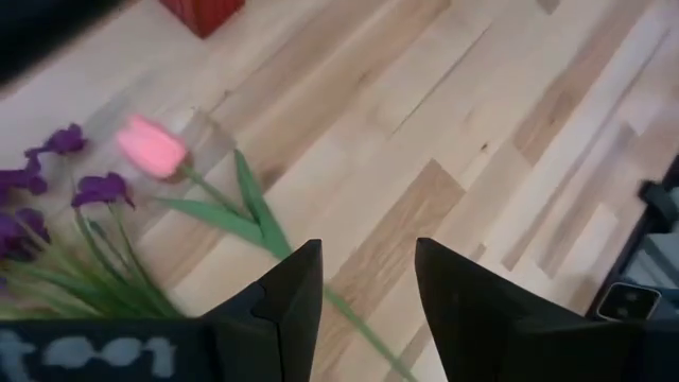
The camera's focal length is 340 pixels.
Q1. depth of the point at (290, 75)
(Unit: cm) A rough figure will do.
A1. 30 cm

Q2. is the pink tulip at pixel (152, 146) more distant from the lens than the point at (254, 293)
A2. yes

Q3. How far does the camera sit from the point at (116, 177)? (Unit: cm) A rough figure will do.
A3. 23 cm

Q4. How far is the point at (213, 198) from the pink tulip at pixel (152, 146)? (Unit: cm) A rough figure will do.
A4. 6 cm

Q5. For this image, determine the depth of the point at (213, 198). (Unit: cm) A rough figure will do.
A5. 27 cm

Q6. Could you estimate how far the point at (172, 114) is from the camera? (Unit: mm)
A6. 266 mm

